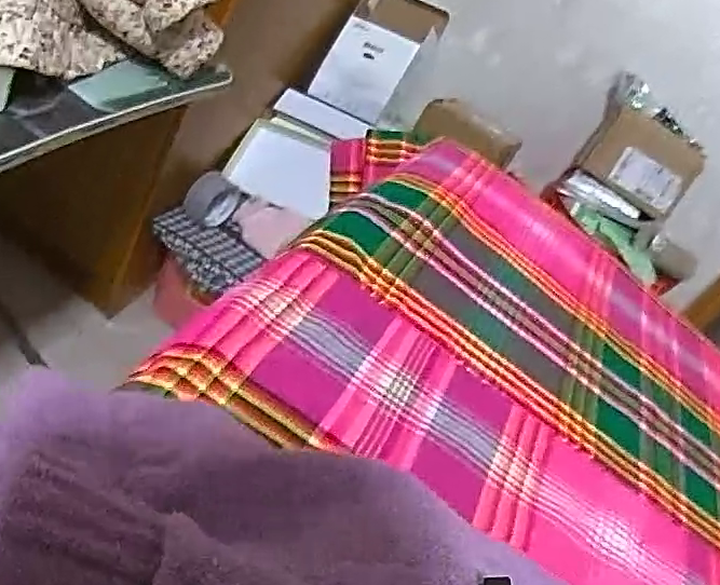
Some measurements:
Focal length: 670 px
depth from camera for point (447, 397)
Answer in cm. 32.7 cm
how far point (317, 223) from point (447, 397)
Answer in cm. 13.5 cm
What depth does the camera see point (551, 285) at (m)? 0.485 m
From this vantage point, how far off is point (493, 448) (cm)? 31.6 cm
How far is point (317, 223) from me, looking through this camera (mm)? 396 mm
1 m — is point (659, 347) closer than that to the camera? Yes
